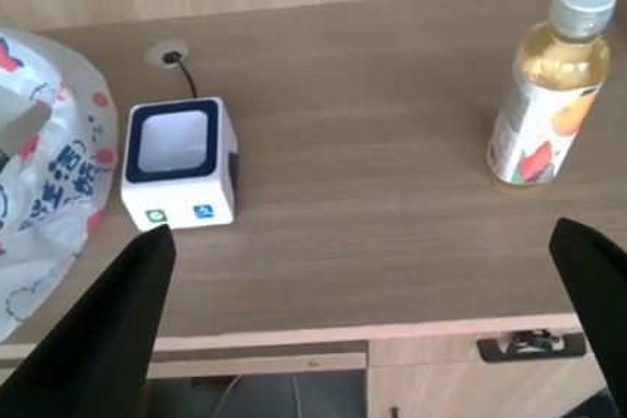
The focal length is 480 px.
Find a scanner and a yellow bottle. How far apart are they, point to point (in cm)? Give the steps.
Scanner: at (180, 162), depth ~ 44.4 cm
Yellow bottle: at (545, 96), depth ~ 37.5 cm
Offset across the image ~ 30.7 cm
Depth offset = 44.4 - 37.5 = 6.9 cm
Total distance = sqrt(offset across the image**2 + depth offset**2) = sqrt(30.7**2 + 6.9**2) = 31.5 cm
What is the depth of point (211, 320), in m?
0.424
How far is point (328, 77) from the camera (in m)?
0.583
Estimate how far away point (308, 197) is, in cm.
48.9
